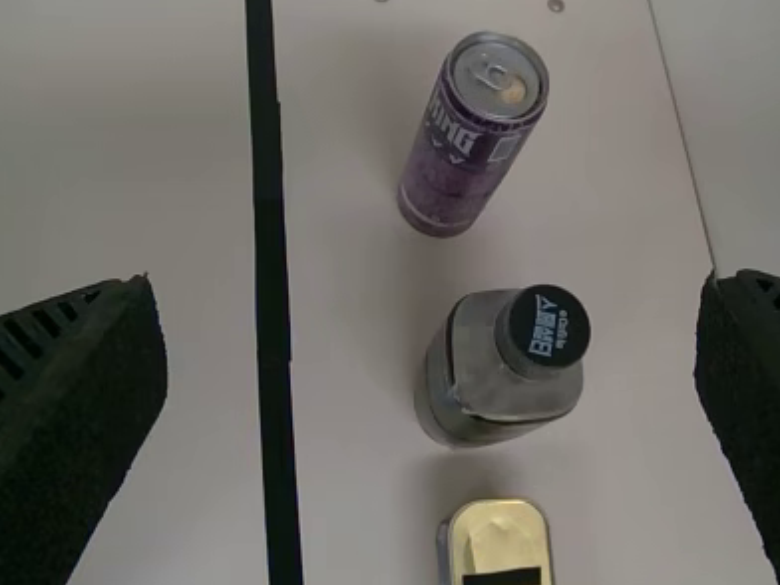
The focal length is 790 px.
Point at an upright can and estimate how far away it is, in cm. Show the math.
Pixel: (464, 148)
Edges: (423, 118), (518, 154)
Apparent size = √((518 − 423)² + (154 − 118)²) = 102 px
Real size ≈ 5.5 cm
Depth = focal length × real size ÷ apparent size = 790 × 5.5 ÷ 102 = 42.6 cm
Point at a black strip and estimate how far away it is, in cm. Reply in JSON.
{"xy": [273, 267], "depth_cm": 48.7}
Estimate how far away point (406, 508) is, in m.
0.45
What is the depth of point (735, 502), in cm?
50.9
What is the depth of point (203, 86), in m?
0.52
